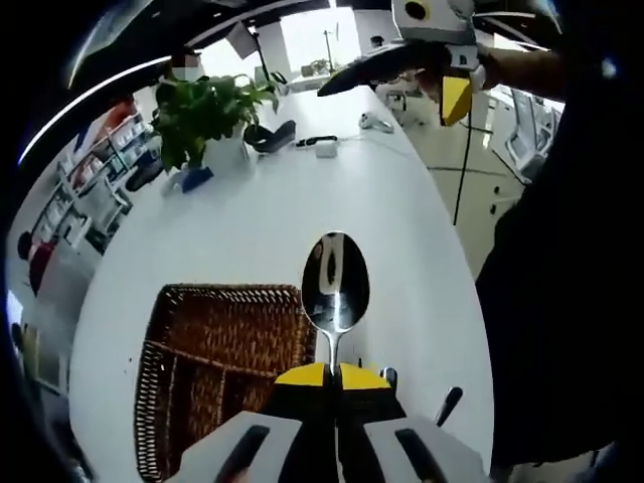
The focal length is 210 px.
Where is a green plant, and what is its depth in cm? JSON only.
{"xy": [197, 111], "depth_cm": 32.6}
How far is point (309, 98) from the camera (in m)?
1.04
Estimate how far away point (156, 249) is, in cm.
40.3
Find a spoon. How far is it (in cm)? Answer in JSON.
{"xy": [336, 277], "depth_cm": 13.8}
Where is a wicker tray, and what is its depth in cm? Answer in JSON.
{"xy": [219, 341], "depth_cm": 24.5}
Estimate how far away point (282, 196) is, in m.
0.41
